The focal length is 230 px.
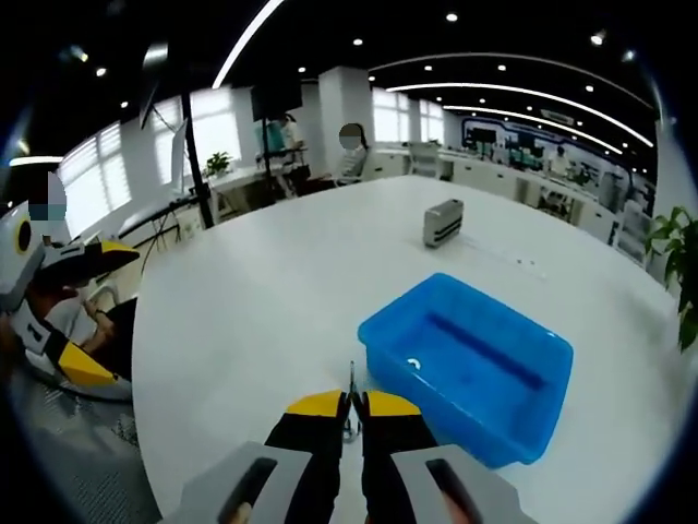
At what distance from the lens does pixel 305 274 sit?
340mm

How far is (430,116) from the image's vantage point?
486.4 centimetres

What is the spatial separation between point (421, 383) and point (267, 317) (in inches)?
7.73

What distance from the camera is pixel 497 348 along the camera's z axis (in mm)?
194

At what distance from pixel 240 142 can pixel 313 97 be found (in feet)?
5.876

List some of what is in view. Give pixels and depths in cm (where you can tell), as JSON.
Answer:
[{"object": "blue container", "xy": [469, 377], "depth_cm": 18.1}, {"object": "tweezers", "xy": [350, 379]}]

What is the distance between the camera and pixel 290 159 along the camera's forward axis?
7.037ft

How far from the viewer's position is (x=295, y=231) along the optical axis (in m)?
0.483

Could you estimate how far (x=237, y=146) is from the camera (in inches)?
132.10

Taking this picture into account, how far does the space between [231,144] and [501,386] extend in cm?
466.1

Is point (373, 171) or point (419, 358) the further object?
point (373, 171)

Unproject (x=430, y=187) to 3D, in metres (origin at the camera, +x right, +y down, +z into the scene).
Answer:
(0.310, -0.369, 0.822)

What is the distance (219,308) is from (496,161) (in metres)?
5.735

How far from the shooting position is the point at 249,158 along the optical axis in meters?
3.612

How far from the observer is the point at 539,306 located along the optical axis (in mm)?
247

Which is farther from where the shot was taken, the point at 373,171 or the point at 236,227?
the point at 373,171

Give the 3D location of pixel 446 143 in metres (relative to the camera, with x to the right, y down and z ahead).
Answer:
(2.688, -3.885, 5.304)

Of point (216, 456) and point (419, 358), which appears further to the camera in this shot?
point (419, 358)
